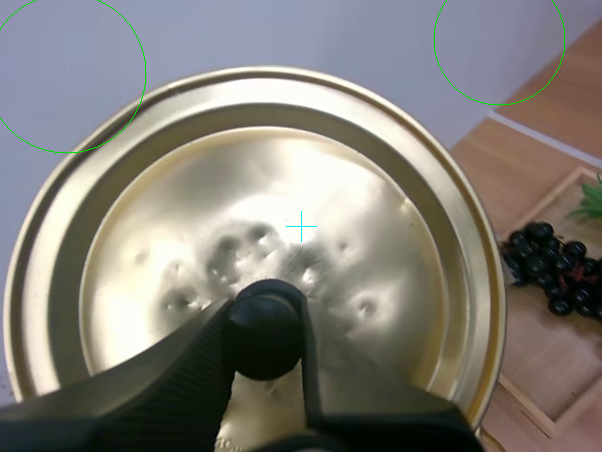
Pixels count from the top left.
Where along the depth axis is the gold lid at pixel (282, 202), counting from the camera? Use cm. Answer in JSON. {"estimate_cm": 14.5}
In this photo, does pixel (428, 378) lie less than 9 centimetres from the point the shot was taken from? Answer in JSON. {"estimate": false}
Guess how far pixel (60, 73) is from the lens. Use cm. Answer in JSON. {"estimate_cm": 21.1}
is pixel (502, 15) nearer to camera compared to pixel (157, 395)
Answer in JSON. {"estimate": false}
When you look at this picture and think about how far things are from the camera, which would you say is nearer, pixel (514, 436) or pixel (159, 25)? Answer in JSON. {"estimate": "pixel (159, 25)"}
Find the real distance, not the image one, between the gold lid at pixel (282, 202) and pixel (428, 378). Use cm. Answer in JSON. {"estimate_cm": 8.8}
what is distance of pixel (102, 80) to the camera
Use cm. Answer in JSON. {"estimate_cm": 22.6}
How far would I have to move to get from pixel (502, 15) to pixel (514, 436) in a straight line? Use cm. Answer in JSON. {"estimate_cm": 46.0}
